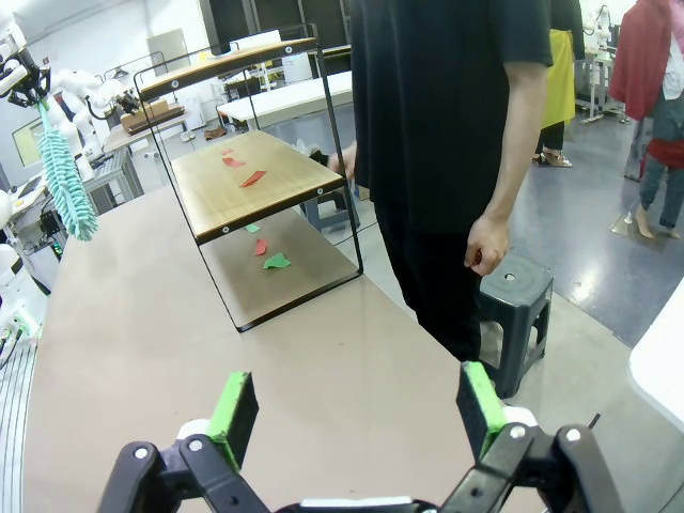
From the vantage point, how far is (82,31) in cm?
400.5

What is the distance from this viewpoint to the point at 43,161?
62.7 centimetres

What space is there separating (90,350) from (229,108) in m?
1.803

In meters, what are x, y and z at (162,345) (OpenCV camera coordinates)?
(-0.269, 0.118, 0.528)

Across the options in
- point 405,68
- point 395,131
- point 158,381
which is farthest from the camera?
point 395,131

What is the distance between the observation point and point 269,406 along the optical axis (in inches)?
16.44

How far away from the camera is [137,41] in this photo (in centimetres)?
469.5

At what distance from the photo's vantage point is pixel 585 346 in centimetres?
127.0

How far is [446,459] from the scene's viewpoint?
1.087 ft

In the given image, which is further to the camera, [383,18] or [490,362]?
[490,362]

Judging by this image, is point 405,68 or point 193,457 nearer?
point 193,457

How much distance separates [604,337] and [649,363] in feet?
3.850

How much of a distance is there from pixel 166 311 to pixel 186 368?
150 mm

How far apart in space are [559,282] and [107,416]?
5.827 ft

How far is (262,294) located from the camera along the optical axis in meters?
0.587

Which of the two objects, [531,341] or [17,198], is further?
[17,198]

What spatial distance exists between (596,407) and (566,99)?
1990 millimetres

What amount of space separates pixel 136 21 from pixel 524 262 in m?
6.338

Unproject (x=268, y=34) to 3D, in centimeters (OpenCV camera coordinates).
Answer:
(-107.7, -341.9, 489.5)

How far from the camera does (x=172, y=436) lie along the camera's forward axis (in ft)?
1.296

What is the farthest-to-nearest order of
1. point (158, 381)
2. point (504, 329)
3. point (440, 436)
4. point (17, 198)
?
point (17, 198) → point (504, 329) → point (158, 381) → point (440, 436)

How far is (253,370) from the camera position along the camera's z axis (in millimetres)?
467

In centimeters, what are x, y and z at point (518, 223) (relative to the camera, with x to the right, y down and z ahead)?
(102.0, -24.8, 205.4)
